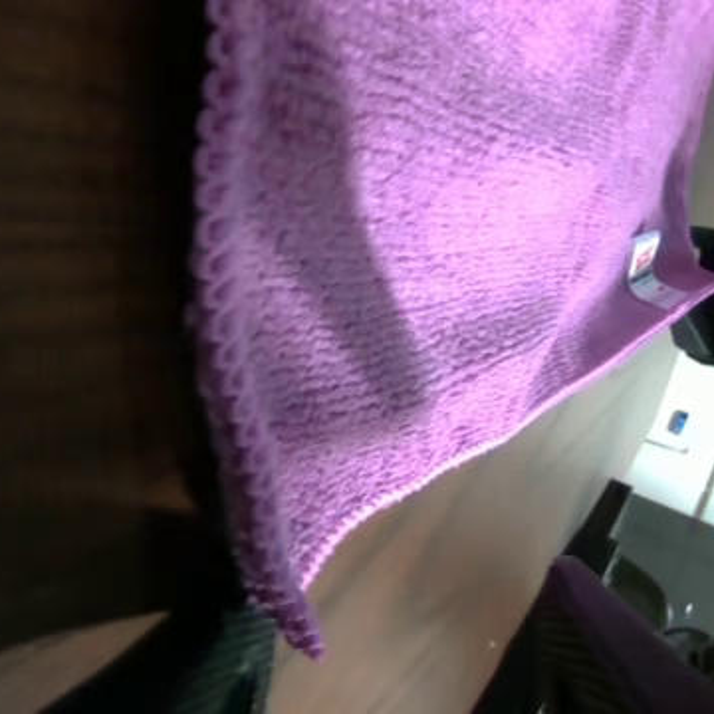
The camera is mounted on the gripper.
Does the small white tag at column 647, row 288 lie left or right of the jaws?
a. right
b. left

a

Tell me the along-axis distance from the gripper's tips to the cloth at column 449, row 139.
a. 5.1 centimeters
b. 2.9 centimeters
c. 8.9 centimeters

b

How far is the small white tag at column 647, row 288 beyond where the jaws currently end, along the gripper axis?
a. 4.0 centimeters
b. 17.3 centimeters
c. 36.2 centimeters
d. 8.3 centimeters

b

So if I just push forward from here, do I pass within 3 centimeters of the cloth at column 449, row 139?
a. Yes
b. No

b

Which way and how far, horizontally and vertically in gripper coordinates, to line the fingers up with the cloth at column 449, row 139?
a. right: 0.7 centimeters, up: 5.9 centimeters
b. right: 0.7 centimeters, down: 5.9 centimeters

a

